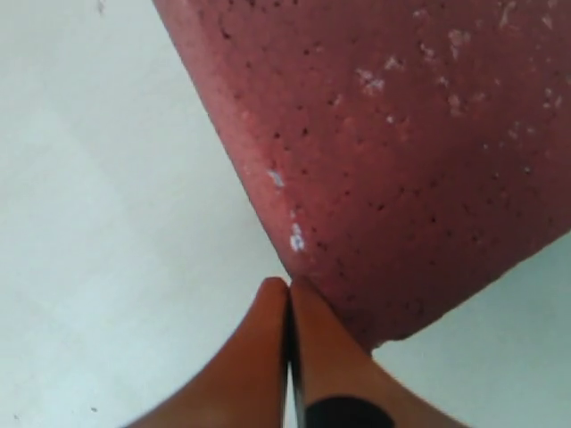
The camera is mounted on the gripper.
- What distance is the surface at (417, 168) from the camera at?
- The depth is 108 millimeters.
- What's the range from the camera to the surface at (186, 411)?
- Roughly 61 millimeters from the viewpoint.
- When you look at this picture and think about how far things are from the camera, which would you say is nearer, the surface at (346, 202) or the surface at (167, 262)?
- Should be the surface at (346, 202).
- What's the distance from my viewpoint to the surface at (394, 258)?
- Roughly 107 millimeters.
